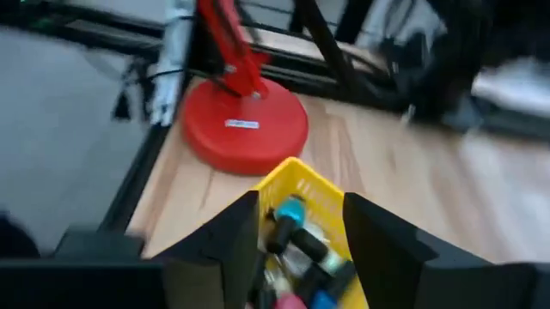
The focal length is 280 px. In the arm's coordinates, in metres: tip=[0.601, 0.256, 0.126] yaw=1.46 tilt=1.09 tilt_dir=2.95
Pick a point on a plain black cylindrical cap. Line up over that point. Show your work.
Plain black cylindrical cap: pixel (304, 240)
Spot straight below the gripper: (265, 292)
Error right in the picture ≈ 0.028 m
Error up in the picture ≈ 0.035 m
Picture right, in the arm's axes = (cos(yaw), sin(yaw)) = (cos(1.46), sin(1.46)) = (0.111, 0.994)
Picture up, in the arm's axes = (-sin(yaw), cos(yaw)) = (-0.994, 0.111)
Move = error right × picture right + error up × picture up = 0.028 × (0.111, 0.994) + 0.035 × (-0.994, 0.111) = (-0.032, 0.032) m
Target = tip + move = (0.601, 0.256) + (-0.032, 0.032) = (0.569, 0.288) m
Distance to move = √((-0.032)² + 0.032²) = 0.045 m
Lined up before moving (within 0.02 m)? 0.045 ≥ 0.02, so no
